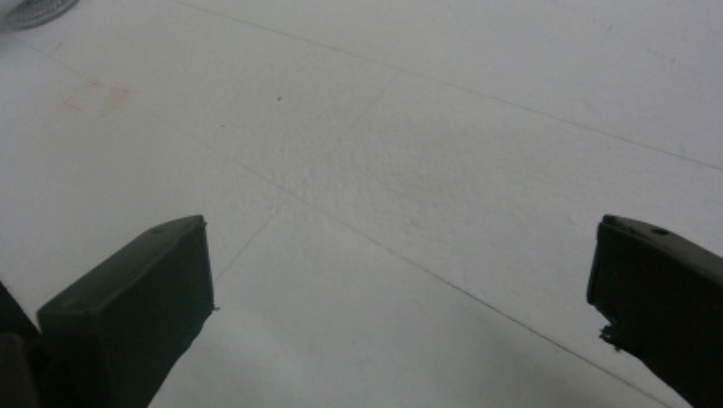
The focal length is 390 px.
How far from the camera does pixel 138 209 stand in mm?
191

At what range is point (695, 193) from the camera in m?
0.146

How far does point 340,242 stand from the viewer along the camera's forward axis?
16.1 centimetres

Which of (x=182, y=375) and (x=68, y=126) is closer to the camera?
(x=182, y=375)

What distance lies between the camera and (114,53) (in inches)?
10.75

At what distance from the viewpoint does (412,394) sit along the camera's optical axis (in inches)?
4.99

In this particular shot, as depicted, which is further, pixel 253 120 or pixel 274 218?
pixel 253 120

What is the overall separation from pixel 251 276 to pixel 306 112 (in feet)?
0.304

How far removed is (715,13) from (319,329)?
247 mm

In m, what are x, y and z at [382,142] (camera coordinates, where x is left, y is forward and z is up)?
(-0.010, 0.185, 0.030)

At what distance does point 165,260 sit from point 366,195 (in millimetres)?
106

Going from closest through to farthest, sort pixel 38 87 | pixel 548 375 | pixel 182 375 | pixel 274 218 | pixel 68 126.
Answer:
pixel 548 375 → pixel 182 375 → pixel 274 218 → pixel 68 126 → pixel 38 87

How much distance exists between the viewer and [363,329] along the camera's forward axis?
0.461 feet

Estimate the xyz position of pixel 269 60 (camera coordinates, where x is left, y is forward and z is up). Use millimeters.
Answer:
(56, 236, 88)

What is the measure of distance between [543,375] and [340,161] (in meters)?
0.119

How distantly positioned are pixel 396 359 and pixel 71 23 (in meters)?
0.363

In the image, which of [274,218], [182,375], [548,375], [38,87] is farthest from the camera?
[38,87]

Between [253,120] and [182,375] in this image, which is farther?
[253,120]

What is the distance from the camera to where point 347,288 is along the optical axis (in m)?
0.150

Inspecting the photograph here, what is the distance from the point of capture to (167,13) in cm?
29.2

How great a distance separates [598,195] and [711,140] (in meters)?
0.055

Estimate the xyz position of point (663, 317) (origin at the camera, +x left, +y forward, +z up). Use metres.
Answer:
(-0.057, 0.072, -0.022)

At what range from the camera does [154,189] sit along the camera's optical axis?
0.196 m
